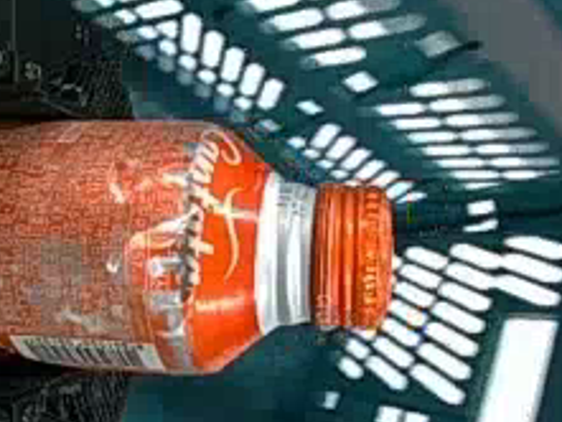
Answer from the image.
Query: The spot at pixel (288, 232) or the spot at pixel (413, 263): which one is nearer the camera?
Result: spot at pixel (288, 232)
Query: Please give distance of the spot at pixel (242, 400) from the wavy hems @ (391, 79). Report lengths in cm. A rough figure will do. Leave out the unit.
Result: wavy hems not found
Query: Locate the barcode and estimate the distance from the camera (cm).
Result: (87, 352), 15 cm
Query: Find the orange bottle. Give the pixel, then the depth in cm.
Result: (36, 245), 14 cm
